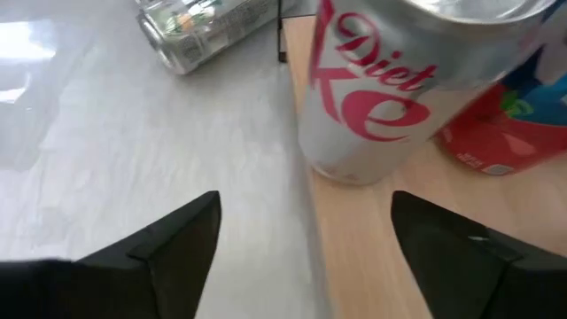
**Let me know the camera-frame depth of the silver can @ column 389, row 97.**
0.091 m

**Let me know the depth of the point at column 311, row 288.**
0.198 m

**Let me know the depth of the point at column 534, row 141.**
0.132 m

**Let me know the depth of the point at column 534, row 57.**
0.112 m

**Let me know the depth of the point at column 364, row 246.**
0.166 m

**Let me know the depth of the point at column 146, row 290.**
0.057 m

